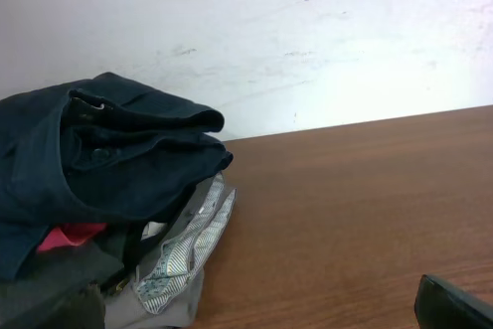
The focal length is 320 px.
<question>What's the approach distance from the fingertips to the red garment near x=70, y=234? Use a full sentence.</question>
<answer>Along the tool axis, the red garment near x=70, y=234 sits beyond the tool tip by 5.4 in.</answer>
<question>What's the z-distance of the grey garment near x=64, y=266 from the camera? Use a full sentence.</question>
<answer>The depth of the grey garment near x=64, y=266 is 9.5 in.</answer>
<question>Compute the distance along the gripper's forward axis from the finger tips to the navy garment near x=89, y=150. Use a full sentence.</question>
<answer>Projected onto the approach axis, the distance from the fingertips to the navy garment near x=89, y=150 comes to 6.8 in.</answer>
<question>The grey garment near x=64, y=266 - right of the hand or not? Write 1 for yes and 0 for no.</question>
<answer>0</answer>
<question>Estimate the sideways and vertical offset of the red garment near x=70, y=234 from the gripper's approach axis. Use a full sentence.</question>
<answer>In the gripper frame, pointing the fingers straight at the red garment near x=70, y=234 calls for a shift of 6.0 in to the left and 3.1 in down.</answer>
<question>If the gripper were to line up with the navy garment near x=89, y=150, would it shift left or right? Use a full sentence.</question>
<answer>The navy garment near x=89, y=150 lies to the gripper's left.</answer>
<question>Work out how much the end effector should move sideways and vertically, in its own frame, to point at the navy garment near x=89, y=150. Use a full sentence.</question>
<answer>The sideways and vertical offset from the gripper's axis to the navy garment near x=89, y=150 is 5.5 in to the left and 0.8 in down.</answer>
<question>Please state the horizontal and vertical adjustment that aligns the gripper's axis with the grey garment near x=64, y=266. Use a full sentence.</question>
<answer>The alignment correction needed for the grey garment near x=64, y=266 in the gripper frame is 5.9 in to the left and 3.7 in down.</answer>
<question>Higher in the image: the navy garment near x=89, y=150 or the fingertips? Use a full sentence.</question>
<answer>The navy garment near x=89, y=150 is higher in the image.</answer>
